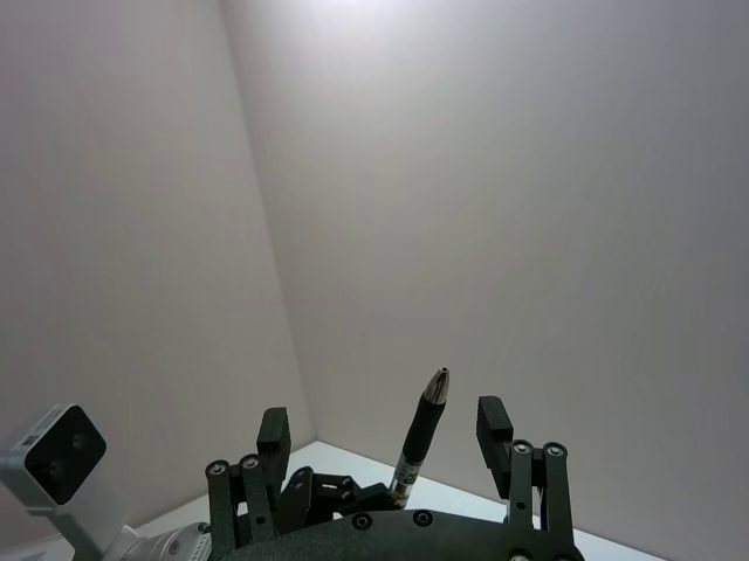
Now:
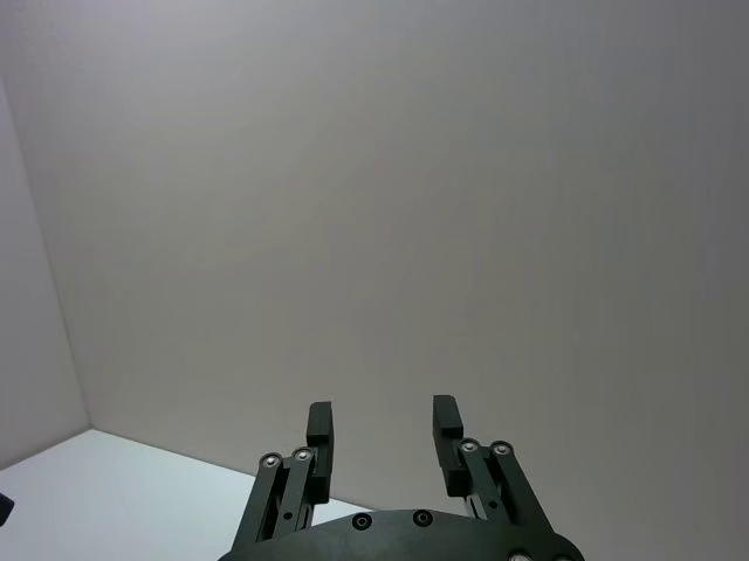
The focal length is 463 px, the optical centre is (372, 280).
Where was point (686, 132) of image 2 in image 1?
out of view
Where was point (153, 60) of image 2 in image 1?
[365, 175]
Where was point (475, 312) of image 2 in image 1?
[637, 363]
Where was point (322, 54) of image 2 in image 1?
[495, 167]
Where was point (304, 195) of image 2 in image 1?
[485, 270]
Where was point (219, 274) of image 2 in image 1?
[417, 328]
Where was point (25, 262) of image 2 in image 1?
[273, 320]
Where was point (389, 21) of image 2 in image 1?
[547, 142]
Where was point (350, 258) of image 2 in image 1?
[525, 318]
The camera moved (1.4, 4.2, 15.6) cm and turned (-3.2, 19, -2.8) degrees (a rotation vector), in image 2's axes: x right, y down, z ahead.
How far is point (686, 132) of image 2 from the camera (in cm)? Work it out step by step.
Match in image 1: out of view, so can't triangulate
Estimated depth ≈ 31.0 cm
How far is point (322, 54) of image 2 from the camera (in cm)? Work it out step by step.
Match in image 1: (495, 167)
Lens distortion: small
With the camera's turn undone = (495, 167) rotated by (3.2, -19, 2.8) degrees = (345, 146)
Parallax in y = 146 − 54 = 92 px
Pixels from centre = 146 − 280 = -134 px
Depth = (focal length × move down − pixels from centre × move ahead) / parallax = (463 × 4.2 − (-134) × 15.6) / 92 = (1944.6 − (-2090.4)) / 92 = 4035 / 92 = 43.9 cm
